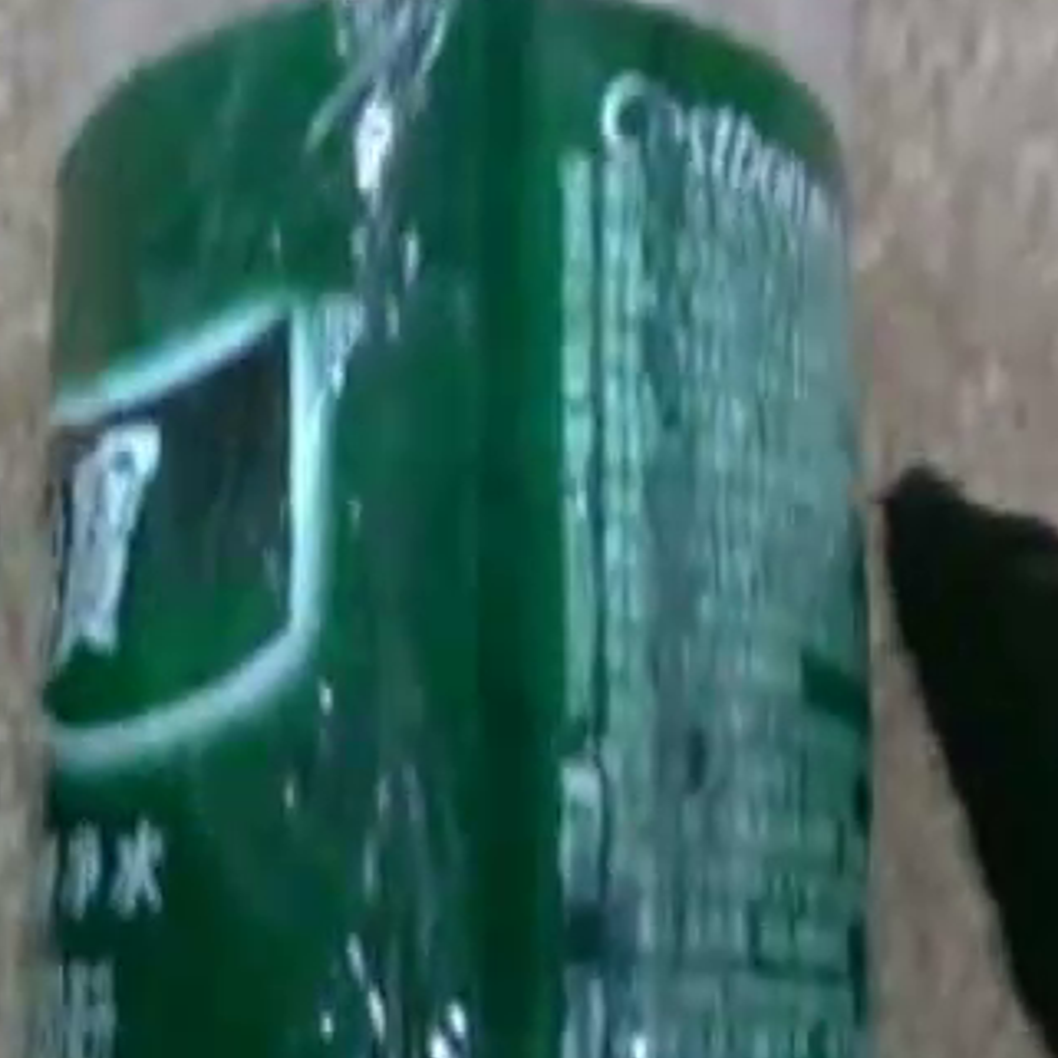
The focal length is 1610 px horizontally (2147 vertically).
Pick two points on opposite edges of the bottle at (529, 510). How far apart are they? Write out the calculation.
True size ≈ 5.5 cm
Edges: (47, 510), (858, 510)
Size in the image = 858 - 47 = 811 px
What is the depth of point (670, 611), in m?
0.097
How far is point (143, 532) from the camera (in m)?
0.104
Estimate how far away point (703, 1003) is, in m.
0.094
